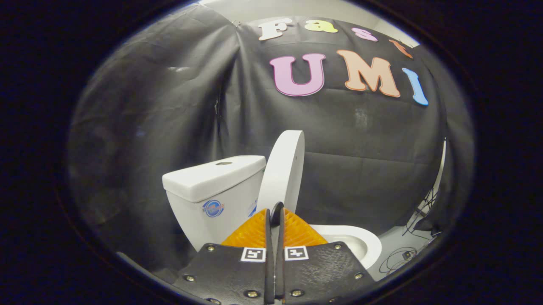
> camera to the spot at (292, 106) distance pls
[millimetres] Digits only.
692
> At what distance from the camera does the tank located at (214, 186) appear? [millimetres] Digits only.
225
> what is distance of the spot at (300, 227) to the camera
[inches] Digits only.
3.9
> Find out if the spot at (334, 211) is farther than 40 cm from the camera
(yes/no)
Yes.
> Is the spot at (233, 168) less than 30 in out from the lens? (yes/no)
Yes.
